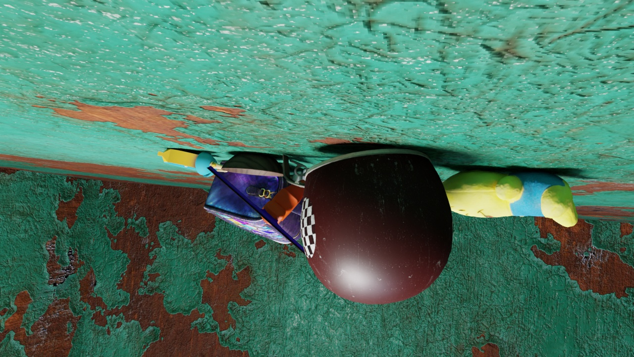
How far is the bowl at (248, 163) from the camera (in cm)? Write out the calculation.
Edge pixels: (223, 164), (282, 170)
True size ≈ 11.0 cm
Apparent size = √((282 - 223)² + (170 - 164)²) = 59 px
Focal length ≈ 450 px
Depth = focal length × true size / apparent size = 450 × 11.0 / 59 = 83.9 cm
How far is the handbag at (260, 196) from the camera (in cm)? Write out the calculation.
Edge pixels: (205, 201), (300, 236)
True size ≈ 22.8 cm
Apparent size = √((300 - 205)² + (236 - 201)²) = 101 px
Depth = focal length × true size / apparent size = 450 × 22.8 / 101 = 101.6 cm
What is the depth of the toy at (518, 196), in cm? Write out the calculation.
Edge pixels: (444, 187), (573, 202)
True size ≈ 21.4 cm
Apparent size = √((573 - 444)² + (202 - 187)²) = 130 px
Depth = focal length × true size / apparent size = 450 × 21.4 / 130 = 74.1 cm
